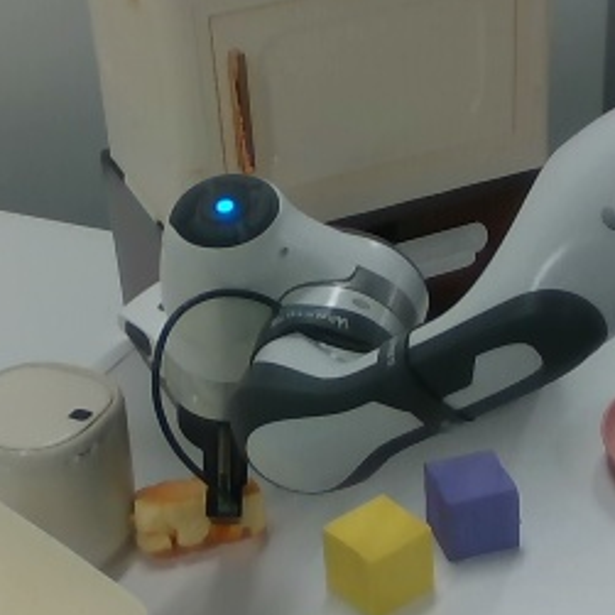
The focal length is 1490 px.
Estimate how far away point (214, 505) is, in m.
1.119
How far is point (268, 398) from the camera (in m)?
0.902
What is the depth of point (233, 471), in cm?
112.0
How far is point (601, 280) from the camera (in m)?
0.797
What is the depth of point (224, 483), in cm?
112.3
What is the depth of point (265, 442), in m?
0.909
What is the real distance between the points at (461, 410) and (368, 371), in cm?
5.8
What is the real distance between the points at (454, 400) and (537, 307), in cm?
8.2
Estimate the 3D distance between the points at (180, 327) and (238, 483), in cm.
21.2
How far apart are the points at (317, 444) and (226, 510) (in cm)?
23.8
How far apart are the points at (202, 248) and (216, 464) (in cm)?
23.6
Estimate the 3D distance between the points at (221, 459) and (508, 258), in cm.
35.9
